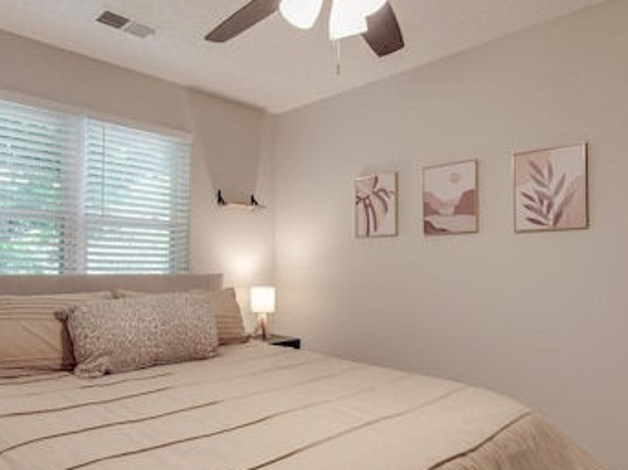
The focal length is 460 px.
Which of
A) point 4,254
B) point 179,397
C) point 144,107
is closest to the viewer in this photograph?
point 179,397

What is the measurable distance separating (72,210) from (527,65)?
9.44 ft

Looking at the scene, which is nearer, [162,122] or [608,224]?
[608,224]

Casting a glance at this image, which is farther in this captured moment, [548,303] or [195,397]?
[548,303]

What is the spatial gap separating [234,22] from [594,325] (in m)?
2.35

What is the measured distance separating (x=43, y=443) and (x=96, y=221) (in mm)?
2081

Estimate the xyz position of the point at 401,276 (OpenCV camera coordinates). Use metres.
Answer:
(0.56, 0.30, 3.43)

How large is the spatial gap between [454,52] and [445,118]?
41 centimetres

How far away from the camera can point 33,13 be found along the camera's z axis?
2.40 meters

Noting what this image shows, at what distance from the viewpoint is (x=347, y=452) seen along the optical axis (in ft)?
4.08

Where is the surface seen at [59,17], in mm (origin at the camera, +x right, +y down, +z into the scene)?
(-1448, -1229, 2462)

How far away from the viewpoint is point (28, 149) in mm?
2635

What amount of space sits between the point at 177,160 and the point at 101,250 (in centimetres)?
95

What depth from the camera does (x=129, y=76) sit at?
10.5 ft

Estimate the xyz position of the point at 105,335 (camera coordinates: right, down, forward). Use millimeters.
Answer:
(-995, 476, 2028)

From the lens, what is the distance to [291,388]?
6.16ft

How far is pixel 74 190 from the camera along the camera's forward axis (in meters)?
2.85

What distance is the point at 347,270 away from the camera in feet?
12.2

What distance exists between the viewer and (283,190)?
4.22 m

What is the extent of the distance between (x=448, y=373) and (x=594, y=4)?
7.16 feet

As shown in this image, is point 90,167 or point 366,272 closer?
point 90,167

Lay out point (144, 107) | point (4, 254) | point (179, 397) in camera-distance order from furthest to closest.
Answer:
point (144, 107) → point (4, 254) → point (179, 397)

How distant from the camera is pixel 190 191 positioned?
356 cm
